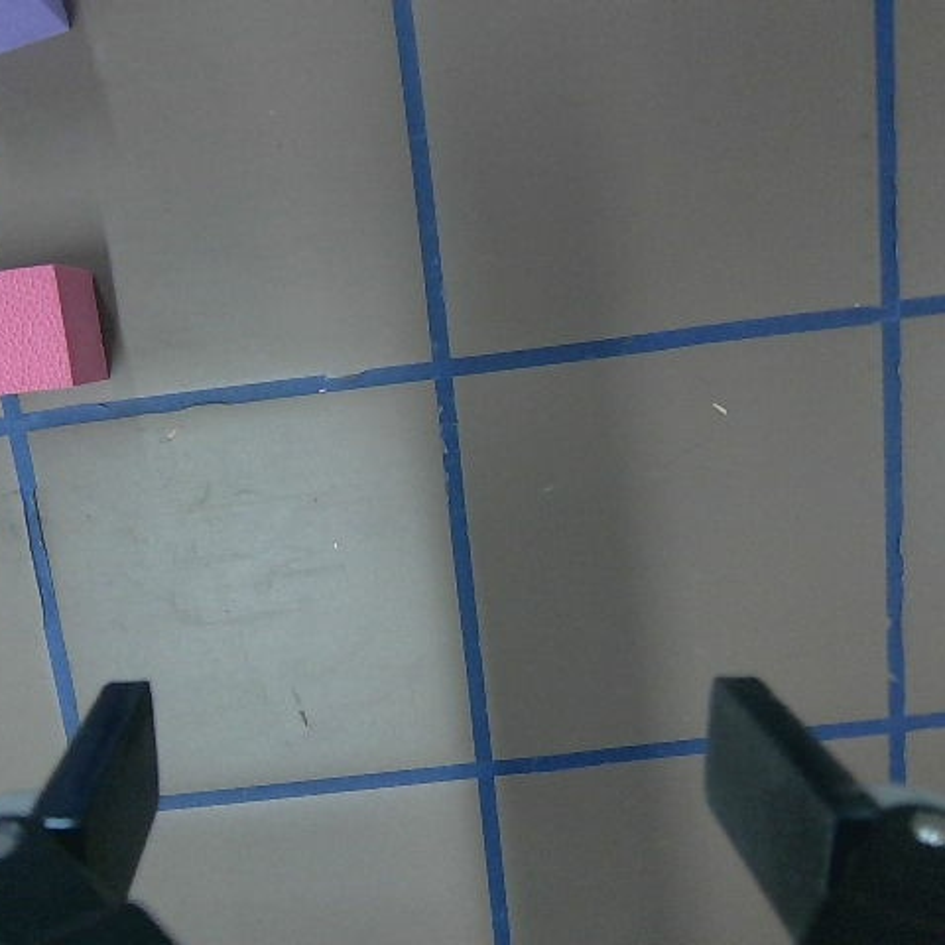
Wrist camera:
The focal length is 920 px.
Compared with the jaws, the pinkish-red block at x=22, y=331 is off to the left.
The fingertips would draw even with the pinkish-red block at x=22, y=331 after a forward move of 29.5 cm.
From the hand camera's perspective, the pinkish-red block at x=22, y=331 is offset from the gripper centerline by 4.5 cm up.
